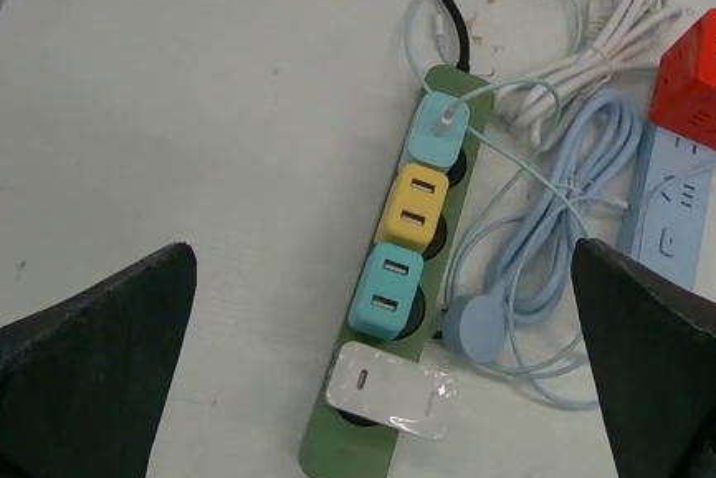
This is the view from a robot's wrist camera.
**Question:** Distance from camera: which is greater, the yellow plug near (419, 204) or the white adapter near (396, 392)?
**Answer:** the yellow plug

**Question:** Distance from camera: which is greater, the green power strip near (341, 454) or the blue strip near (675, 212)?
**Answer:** the blue strip

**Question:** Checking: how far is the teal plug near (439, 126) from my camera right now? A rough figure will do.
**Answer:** around 338 mm

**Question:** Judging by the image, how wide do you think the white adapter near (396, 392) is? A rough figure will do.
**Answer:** around 28 mm

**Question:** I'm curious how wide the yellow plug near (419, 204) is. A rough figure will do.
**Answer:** around 27 mm

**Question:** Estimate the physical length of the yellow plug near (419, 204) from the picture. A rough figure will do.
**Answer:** around 42 mm

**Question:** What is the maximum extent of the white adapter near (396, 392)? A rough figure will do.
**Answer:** around 55 mm

